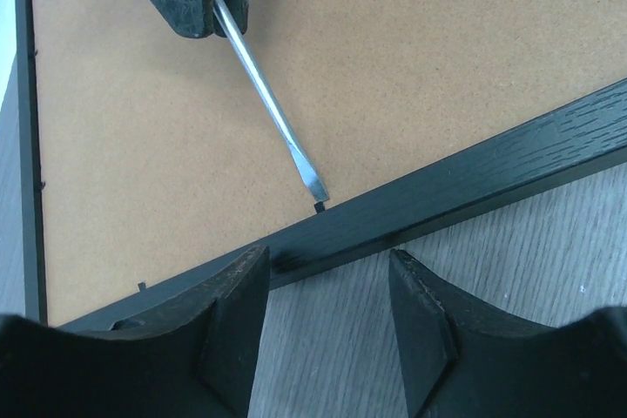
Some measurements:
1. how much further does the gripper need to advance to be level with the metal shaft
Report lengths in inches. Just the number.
1.1
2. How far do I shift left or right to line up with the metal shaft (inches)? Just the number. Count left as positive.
0.3
